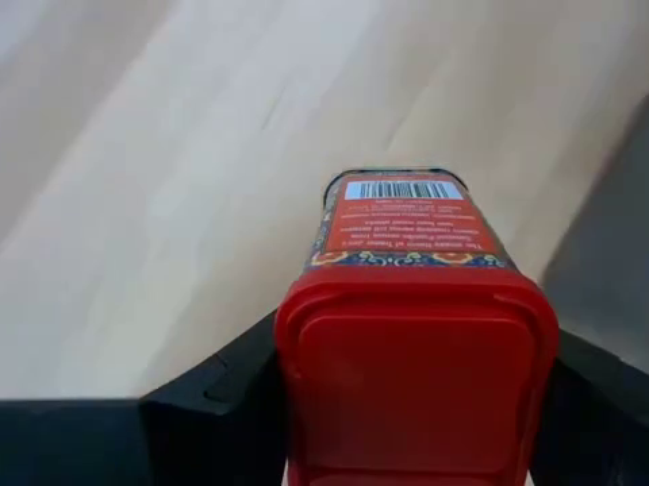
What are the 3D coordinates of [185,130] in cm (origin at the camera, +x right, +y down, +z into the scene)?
(-7.4, -6.1, 24.0)

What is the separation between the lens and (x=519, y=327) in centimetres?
6.8

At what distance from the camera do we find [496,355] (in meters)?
0.070

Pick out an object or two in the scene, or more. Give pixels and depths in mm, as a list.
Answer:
- red pack [413,336]: 70 mm

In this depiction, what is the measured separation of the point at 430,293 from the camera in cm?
6.9

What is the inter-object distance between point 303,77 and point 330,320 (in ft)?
0.678

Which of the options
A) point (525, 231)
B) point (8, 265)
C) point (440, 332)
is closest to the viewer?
point (440, 332)

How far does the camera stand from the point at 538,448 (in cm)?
7.9

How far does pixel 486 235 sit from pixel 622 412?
41 mm

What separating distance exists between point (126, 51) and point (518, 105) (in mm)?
226

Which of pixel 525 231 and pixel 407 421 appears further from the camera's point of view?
pixel 525 231

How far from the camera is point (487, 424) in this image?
0.075 metres

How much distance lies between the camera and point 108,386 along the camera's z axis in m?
0.232

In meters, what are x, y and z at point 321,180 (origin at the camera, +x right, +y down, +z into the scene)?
(-0.002, -0.035, 0.247)

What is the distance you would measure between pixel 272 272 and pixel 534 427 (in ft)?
0.587

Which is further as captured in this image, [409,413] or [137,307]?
[137,307]

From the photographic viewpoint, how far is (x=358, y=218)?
100 millimetres

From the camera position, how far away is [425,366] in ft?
0.235
